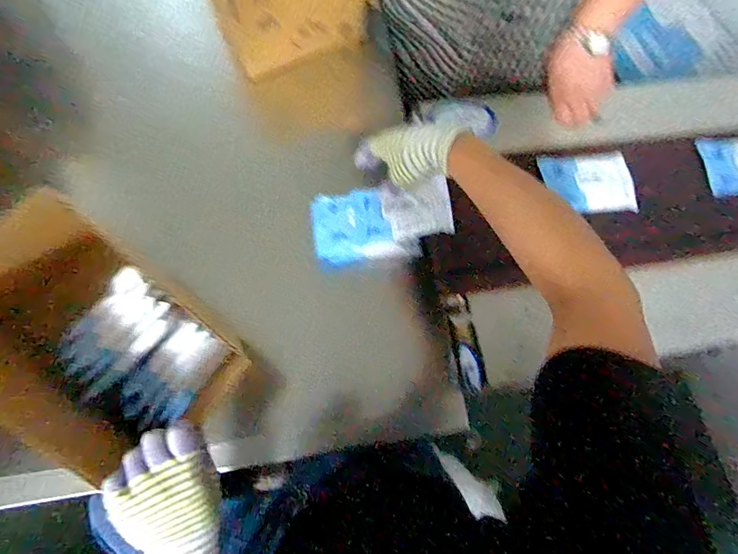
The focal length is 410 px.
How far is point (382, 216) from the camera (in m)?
0.563
